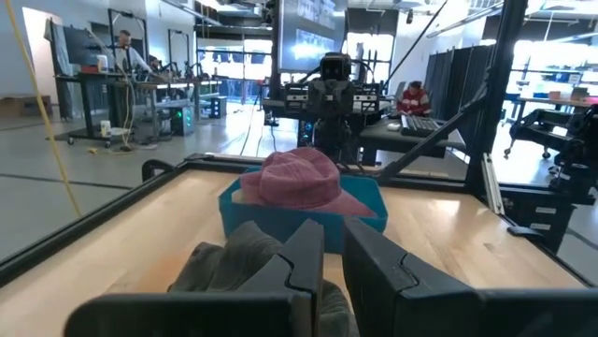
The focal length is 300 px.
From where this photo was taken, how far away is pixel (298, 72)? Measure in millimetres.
Roughly 1315 mm.
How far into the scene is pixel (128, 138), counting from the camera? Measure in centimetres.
Pixel (128, 138) sits about 416.3 cm away.
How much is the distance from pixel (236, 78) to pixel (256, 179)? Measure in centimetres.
482.7 cm or so.
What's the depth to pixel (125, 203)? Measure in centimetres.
54.2 cm from the camera.
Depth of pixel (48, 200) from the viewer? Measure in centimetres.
The camera is 242.0 cm from pixel (48, 200).
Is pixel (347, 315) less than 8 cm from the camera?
no
